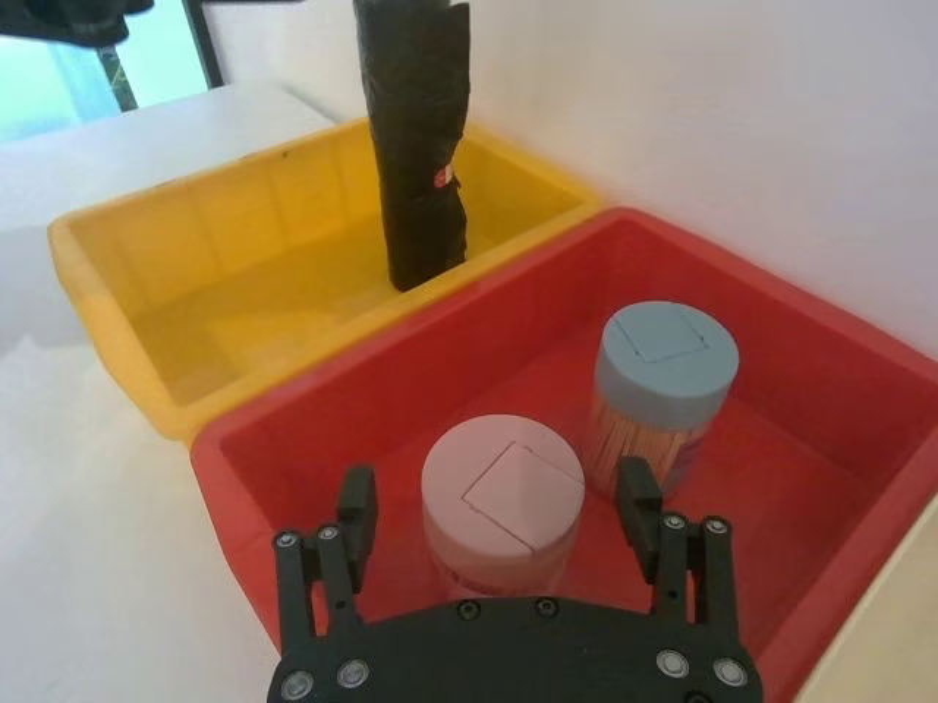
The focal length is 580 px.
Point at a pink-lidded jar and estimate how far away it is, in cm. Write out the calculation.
Pixel: (501, 500)
Edges: (422, 503), (582, 503)
Size in pixels = 582 - 422 = 160 px
Physical size ≈ 4.7 cm
Distance from the camera = focal length × physical size / size in pixels = 580 × 4.7 / 160 = 17.0 cm
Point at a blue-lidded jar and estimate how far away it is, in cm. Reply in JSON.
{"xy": [667, 374], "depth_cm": 20.4}
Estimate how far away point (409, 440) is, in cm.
27.7
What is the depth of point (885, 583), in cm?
23.0
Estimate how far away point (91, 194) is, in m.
0.448
